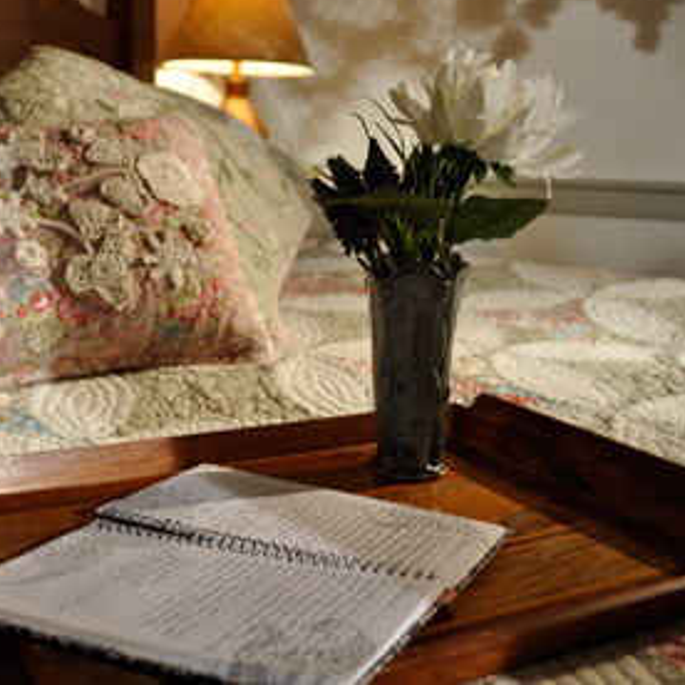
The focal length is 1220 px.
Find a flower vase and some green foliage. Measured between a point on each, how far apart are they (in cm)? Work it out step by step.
Flower vase: pixel (413, 368), depth ≈ 83.1 cm
Green foliage: pixel (415, 204), depth ≈ 79.7 cm
Gap across the image ≈ 11.0 cm
Depth gap = 83.1 - 79.7 = 3.4 cm
Total distance = √(gap across the image² + depth gap²) = √(11.0² + 3.4²) = 11.5 cm
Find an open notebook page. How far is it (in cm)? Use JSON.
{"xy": [313, 524], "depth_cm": 72.0}
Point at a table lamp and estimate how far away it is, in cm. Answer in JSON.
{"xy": [239, 33], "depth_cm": 203.6}
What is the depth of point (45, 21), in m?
1.823
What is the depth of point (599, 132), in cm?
242.3
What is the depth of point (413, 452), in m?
0.833
